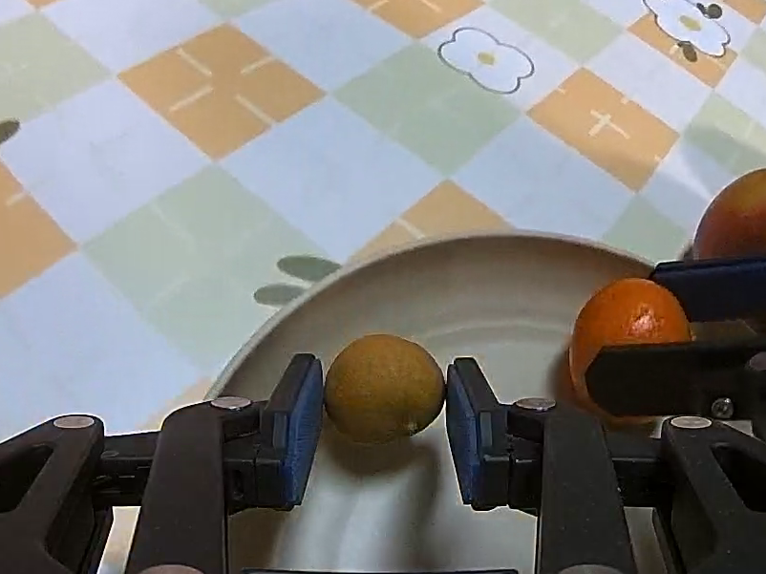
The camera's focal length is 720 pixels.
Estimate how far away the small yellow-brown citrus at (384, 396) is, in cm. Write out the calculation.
Physical size ≈ 2.5 cm
Edge pixels: (384, 332), (384, 444)
Size in pixels = 444 - 332 = 112 px
Distance from the camera = focal length · physical size / size in pixels = 720 · 2.5 / 112 = 16.1 cm
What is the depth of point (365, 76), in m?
0.28
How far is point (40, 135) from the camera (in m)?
0.22
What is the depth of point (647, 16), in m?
0.37
